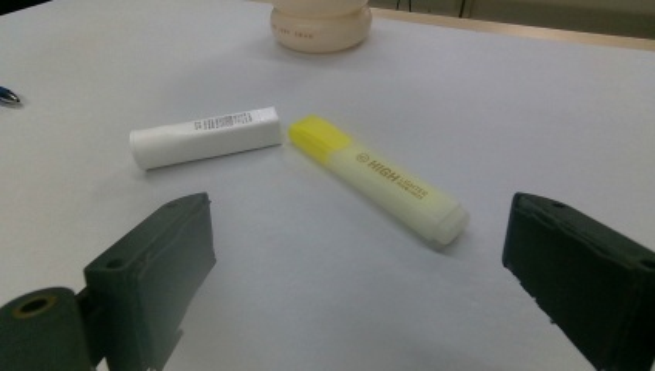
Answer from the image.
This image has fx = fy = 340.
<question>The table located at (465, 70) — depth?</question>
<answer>about 29.0cm</answer>
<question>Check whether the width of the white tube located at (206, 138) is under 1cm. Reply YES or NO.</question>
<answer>NO</answer>
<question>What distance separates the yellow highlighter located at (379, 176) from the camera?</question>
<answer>about 17.7cm</answer>
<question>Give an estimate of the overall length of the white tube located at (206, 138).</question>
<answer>about 8.6cm</answer>
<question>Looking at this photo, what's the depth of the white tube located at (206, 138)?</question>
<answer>about 20.1cm</answer>
